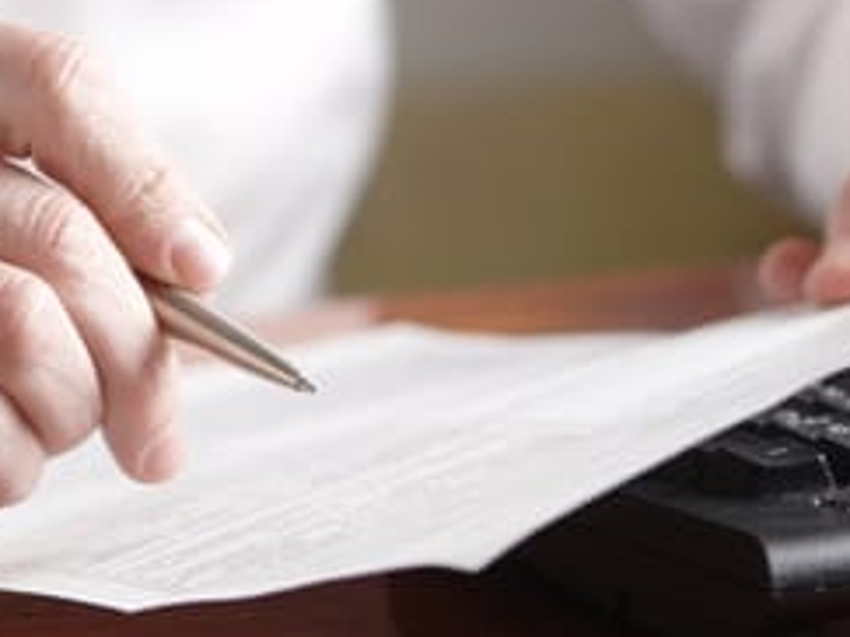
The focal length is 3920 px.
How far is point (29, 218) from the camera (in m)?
0.690
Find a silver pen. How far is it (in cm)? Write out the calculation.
Position in the image: (222, 337)
Edges: (141, 281), (316, 390)
Size in the image = sqrt((316 - 141)^2 + (390 - 281)^2) = 206 px
Actual size: about 3.6 cm
Depth = focal length * actual size / size in the image = 3920 * 3.6 / 206 = 68.5 cm
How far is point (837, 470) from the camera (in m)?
0.669
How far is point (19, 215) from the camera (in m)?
0.691
